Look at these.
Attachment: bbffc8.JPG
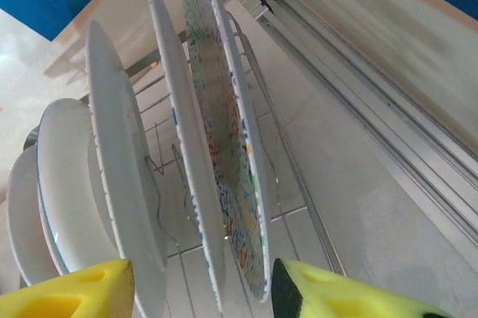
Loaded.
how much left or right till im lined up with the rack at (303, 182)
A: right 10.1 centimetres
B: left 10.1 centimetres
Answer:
A
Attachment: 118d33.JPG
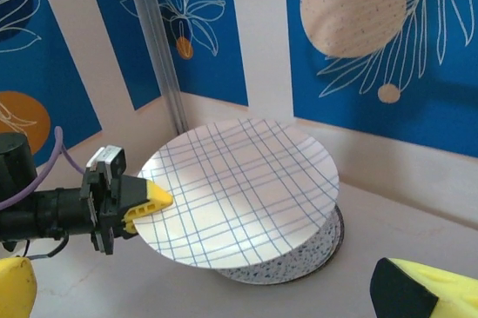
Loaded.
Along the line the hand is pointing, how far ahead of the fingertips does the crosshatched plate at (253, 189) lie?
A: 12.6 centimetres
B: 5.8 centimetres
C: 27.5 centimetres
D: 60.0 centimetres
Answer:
C
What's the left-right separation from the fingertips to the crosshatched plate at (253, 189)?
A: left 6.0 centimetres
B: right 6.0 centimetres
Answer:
B
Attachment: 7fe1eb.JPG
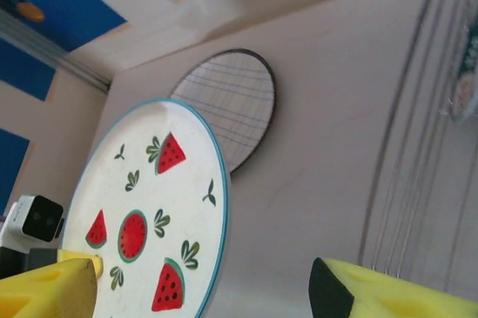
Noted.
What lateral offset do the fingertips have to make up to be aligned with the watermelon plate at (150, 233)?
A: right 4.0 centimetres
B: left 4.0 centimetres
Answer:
B
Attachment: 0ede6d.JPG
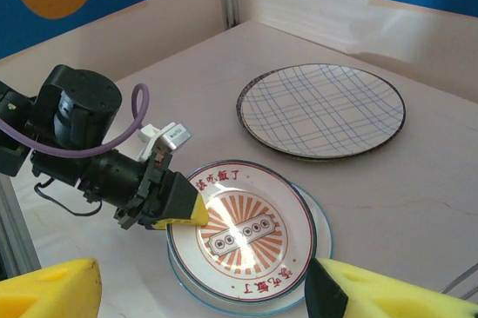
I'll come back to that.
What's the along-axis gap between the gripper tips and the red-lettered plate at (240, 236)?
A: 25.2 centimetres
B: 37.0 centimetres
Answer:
A
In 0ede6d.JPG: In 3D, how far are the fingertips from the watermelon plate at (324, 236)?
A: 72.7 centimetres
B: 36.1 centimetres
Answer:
B
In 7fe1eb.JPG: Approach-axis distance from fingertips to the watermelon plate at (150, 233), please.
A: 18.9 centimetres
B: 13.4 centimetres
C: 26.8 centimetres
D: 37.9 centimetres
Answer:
B
